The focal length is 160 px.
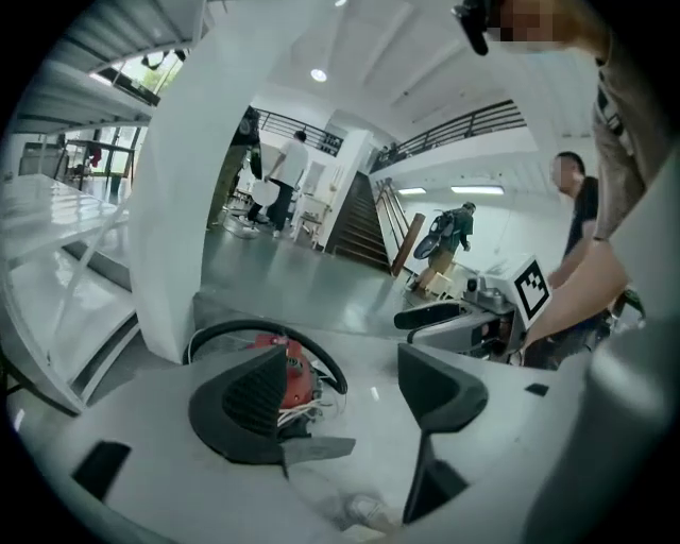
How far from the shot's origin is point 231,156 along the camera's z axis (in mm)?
1189

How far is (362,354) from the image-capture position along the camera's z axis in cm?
78.7

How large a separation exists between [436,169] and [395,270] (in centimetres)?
241.8

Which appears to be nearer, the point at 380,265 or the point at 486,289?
the point at 486,289

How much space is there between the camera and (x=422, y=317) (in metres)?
0.218

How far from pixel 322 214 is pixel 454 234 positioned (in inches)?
78.14

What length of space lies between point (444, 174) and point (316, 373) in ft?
13.812

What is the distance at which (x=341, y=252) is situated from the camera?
9.008ft

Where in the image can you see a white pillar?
(174,180)

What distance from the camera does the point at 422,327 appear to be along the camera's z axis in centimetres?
15.7

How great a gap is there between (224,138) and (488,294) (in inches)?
33.90

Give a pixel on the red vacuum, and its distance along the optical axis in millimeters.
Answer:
(294, 369), 363 millimeters

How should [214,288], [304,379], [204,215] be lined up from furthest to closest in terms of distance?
[214,288], [204,215], [304,379]

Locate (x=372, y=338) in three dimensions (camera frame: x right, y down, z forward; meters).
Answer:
(0.180, 0.417, 0.925)

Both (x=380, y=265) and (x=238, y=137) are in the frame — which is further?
(x=380, y=265)

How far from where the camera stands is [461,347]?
0.139 metres

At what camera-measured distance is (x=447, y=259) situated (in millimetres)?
2085

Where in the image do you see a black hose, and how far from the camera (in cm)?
(261, 325), 49.4 cm

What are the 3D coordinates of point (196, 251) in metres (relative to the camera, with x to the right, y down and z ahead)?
(-0.631, -0.081, 0.545)

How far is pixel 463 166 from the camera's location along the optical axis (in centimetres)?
225.8
